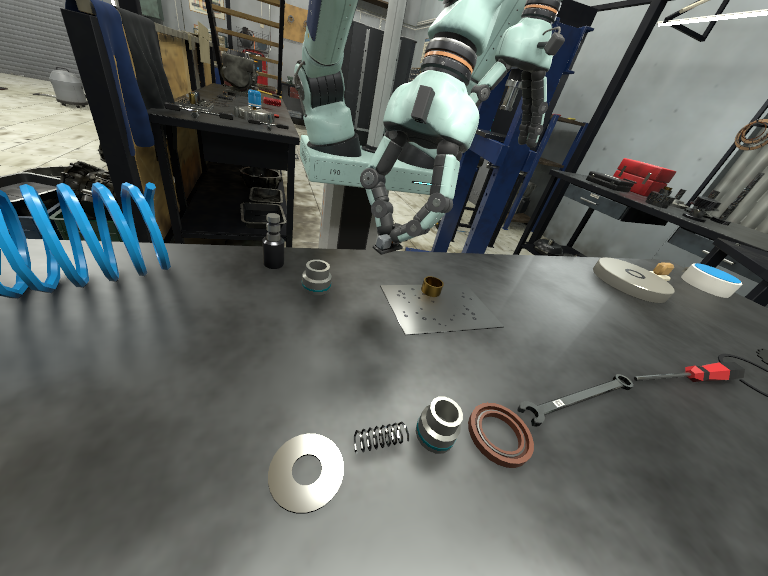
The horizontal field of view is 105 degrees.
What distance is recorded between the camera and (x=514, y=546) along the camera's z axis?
0.213 m

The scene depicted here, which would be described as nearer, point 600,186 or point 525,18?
point 525,18

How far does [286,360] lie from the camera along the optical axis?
30.8cm

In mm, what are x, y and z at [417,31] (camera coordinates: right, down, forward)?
(802, -6138, 7090)

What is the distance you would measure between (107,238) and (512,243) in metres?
3.617

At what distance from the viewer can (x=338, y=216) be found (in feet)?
4.314

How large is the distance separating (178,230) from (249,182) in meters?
0.940

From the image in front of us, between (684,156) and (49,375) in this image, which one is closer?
(49,375)

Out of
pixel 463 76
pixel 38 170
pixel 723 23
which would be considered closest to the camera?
pixel 463 76

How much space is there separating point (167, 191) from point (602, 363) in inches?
79.83

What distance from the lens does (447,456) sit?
0.258m

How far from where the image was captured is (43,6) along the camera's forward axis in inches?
209.14

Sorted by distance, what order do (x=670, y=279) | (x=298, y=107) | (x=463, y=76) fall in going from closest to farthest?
(x=463, y=76)
(x=670, y=279)
(x=298, y=107)

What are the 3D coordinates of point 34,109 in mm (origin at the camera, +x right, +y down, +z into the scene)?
(-4781, -2442, 4053)

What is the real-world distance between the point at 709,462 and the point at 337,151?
38.81 inches

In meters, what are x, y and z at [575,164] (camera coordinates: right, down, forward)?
(1.941, -1.252, 3.002)

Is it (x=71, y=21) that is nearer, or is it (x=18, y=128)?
(x=71, y=21)

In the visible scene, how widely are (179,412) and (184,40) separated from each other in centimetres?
338.0

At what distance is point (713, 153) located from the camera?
7.946ft

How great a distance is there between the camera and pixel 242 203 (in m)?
2.152

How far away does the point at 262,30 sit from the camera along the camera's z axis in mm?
6378

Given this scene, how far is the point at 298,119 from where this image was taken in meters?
7.523

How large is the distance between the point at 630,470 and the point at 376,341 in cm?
27.8
